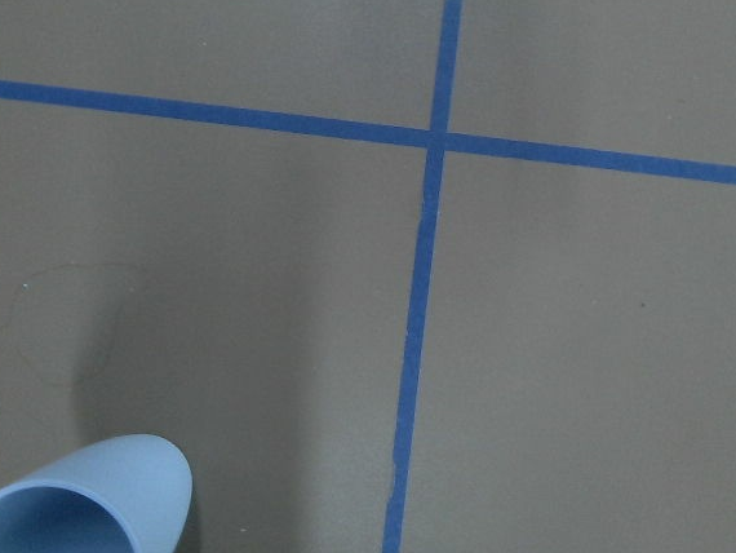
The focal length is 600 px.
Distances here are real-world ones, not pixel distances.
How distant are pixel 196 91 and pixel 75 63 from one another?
7.1cm

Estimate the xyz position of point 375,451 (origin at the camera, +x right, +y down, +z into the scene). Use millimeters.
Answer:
(4, 101, 344)

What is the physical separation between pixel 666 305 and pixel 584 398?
0.071 m

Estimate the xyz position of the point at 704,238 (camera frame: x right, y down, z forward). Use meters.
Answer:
(0.190, -0.022, 0.335)

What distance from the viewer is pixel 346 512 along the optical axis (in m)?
0.346

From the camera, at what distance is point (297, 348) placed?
34.2 centimetres

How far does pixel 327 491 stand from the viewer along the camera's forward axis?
0.346 meters

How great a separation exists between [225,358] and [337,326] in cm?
6.7

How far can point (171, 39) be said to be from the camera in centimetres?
33.5

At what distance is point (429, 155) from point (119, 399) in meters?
0.226

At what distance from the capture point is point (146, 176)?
0.339m

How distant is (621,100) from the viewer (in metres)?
0.332

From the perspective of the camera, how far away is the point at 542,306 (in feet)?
1.111

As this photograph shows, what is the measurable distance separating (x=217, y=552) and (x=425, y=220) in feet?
0.745

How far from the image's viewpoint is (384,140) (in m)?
0.336

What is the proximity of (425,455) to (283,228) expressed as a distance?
154 mm

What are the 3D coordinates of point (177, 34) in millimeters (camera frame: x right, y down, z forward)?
(-107, -136, 335)

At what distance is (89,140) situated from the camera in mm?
339
